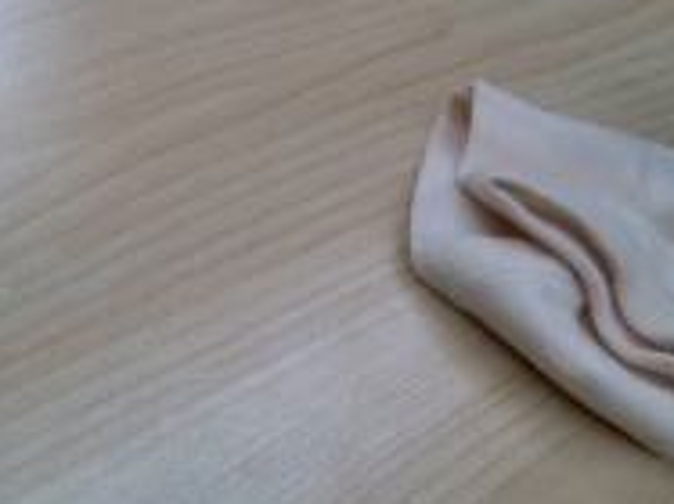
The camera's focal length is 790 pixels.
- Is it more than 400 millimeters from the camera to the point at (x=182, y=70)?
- no
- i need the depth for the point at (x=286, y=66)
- 228 millimeters
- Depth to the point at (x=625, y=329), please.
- 177 millimeters
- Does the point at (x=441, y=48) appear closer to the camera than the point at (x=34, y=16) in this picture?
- no
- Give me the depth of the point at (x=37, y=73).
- 199 millimeters
